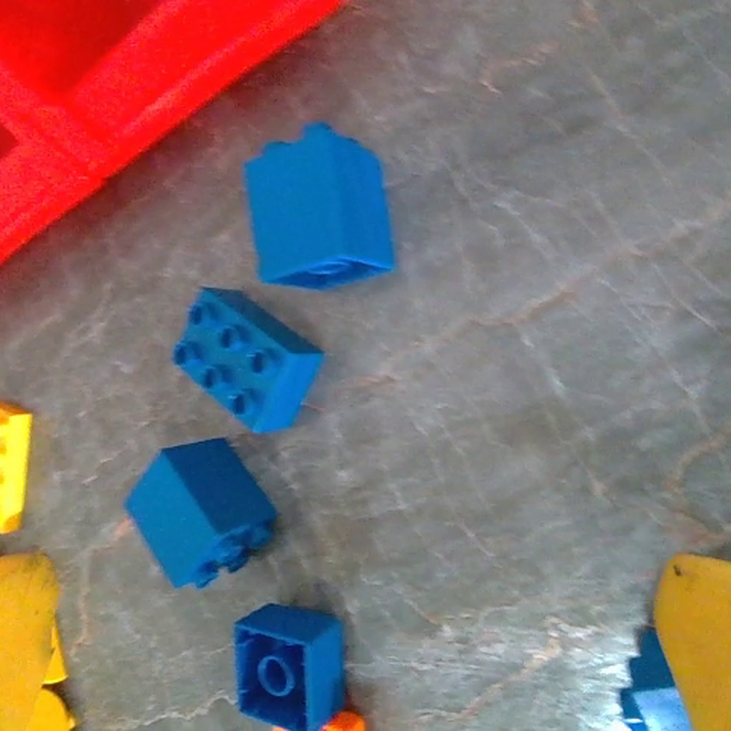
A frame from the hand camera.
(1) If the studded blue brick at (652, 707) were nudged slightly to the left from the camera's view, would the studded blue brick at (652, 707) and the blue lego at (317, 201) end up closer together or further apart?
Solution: Closer together
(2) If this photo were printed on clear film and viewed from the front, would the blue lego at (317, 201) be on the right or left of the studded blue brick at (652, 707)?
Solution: Left
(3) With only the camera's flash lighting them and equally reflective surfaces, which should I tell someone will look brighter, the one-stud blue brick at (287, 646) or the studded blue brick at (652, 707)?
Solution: The studded blue brick
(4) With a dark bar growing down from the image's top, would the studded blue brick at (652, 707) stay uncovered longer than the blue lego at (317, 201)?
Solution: Yes
